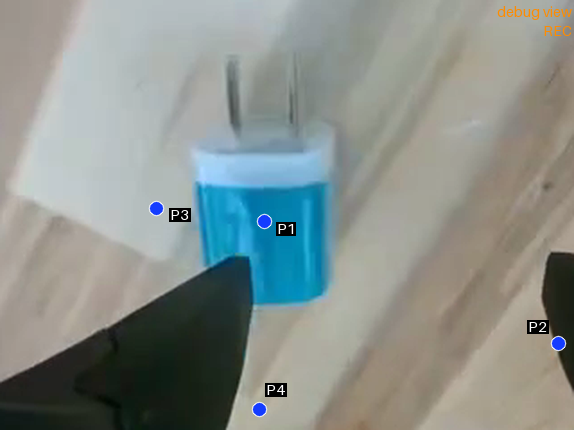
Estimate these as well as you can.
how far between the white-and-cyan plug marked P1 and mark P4 0.078 m
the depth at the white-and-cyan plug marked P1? 0.119 m
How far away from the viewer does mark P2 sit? 0.099 m
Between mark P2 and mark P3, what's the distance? 0.100 m
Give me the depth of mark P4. 0.174 m
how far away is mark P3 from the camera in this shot 0.153 m
